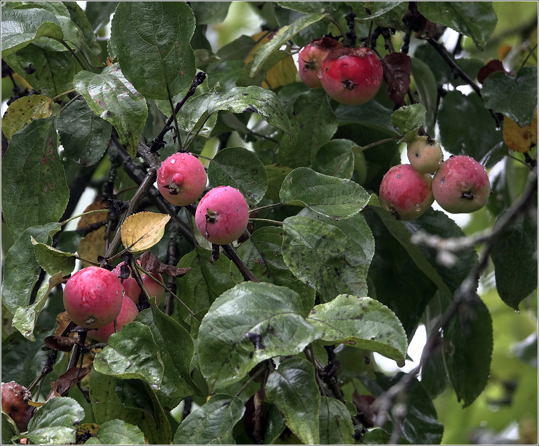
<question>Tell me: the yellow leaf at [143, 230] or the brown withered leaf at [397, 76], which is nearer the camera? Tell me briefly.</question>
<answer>The closer one is the yellow leaf.</answer>
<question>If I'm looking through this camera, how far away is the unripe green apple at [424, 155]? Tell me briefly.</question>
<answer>550mm, roughly.</answer>
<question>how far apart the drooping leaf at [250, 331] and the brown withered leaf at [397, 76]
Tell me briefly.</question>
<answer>Close to 250mm.</answer>
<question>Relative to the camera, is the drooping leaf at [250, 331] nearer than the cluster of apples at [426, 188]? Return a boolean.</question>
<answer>True</answer>
